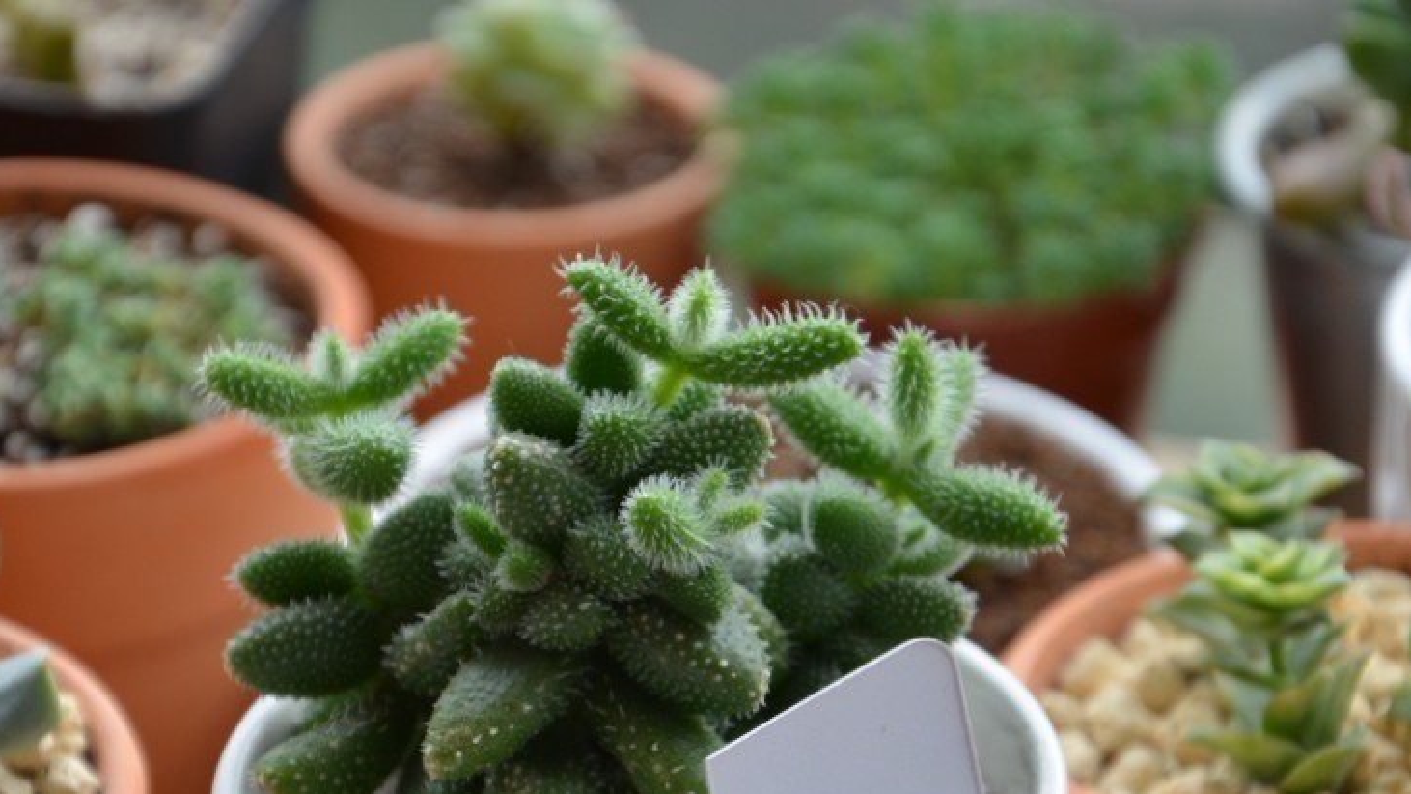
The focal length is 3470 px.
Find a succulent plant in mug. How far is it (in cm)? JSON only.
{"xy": [599, 567], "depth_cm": 39.7}
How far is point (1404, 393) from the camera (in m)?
0.51
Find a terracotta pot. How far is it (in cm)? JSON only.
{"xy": [489, 240], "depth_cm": 63.8}
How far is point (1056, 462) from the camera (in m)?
0.59
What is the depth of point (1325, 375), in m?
0.60
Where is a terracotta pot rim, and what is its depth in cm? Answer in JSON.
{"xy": [485, 223], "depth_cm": 64.4}
